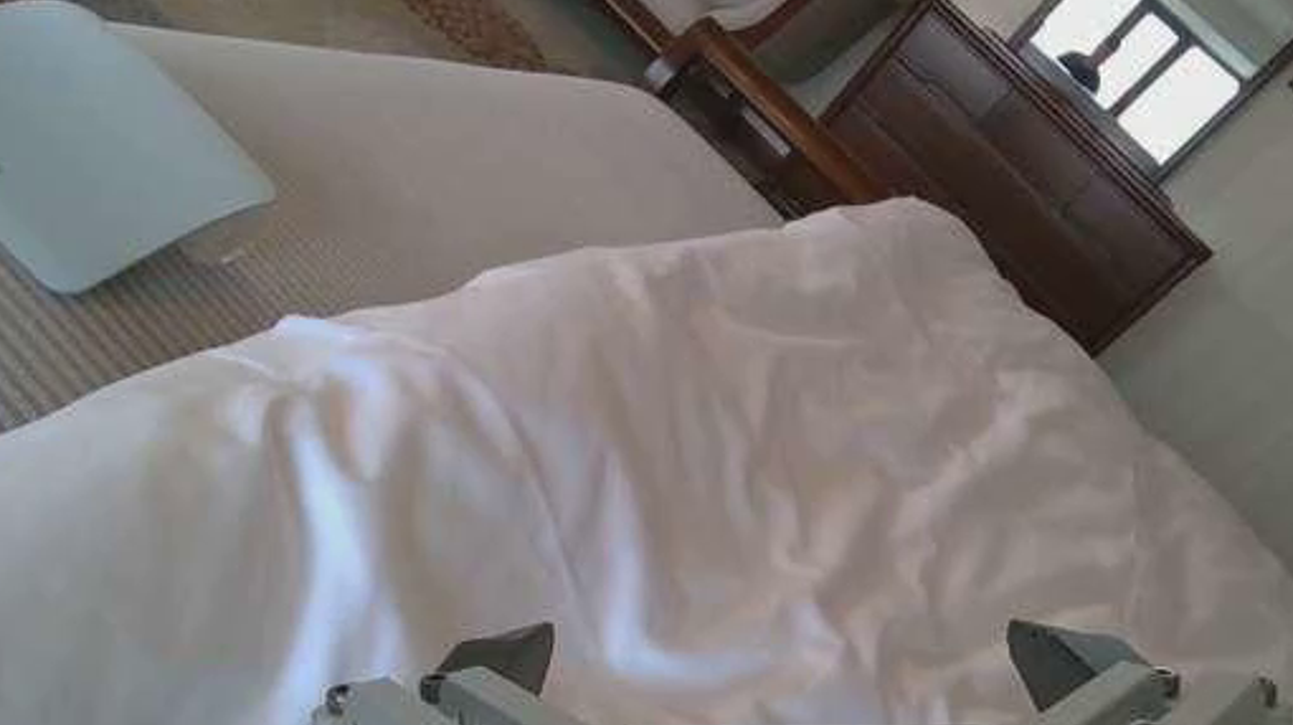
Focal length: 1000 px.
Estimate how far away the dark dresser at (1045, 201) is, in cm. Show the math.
True size ≈ 113.7 cm
Edge pixels: (874, 55), (1157, 297)
Apparent size = √((1157 − 874)² + (297 − 55)²) = 372 px
Distance from the camera = focal length × true size / apparent size = 1000 × 113.7 / 372 = 305.6 cm
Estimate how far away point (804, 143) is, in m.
1.761
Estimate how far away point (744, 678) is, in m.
0.452
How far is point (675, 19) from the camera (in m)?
3.006
